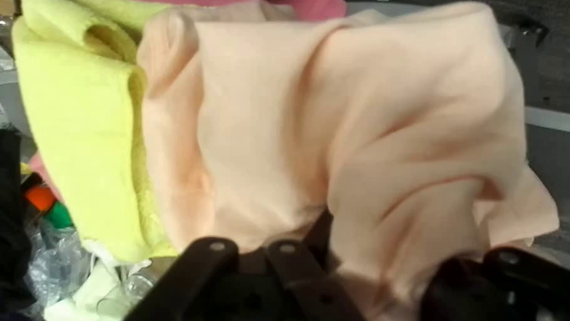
Who's farther from the camera here, pixel [267, 313] or pixel [429, 170]? Answer: Between pixel [267, 313] and pixel [429, 170], the object deeper in the scene is pixel [429, 170].
Could you work out the distance between pixel [277, 291] and pixel [321, 155], in cm? Answer: Pixel [277, 291] and pixel [321, 155] sit about 5.8 centimetres from each other.
Depth reading at pixel [113, 213], in cm? Answer: The range from the camera to pixel [113, 213] is 26.9 centimetres.
